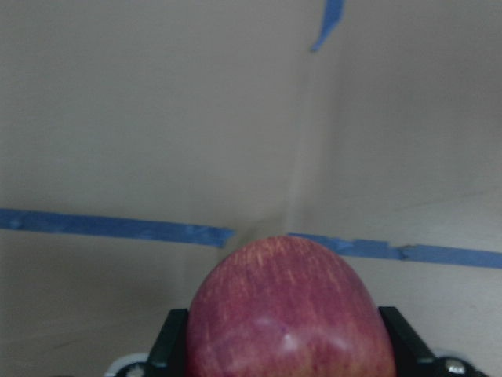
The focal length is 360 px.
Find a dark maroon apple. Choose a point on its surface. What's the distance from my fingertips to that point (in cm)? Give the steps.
Where the fingertips would meet: at (281, 320), depth ≈ 16.0 cm
Dark maroon apple: at (283, 308), depth ≈ 11.9 cm
Forward = object depth - fingertip depth = 11.9 - 16.0 = -4.1 cm
Right of the fingertips ≈ -0.2 cm
Down from the fingertips ≈ -1.9 cm
Straight-line distance = sqrt(forward^2 + right^2 + down^2) = sqrt((-4.1)^2 + (-0.2)^2 + (-1.9)^2) = 4.5 cm
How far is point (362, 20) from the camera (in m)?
0.187
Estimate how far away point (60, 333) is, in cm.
18.2
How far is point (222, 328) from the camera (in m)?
0.120
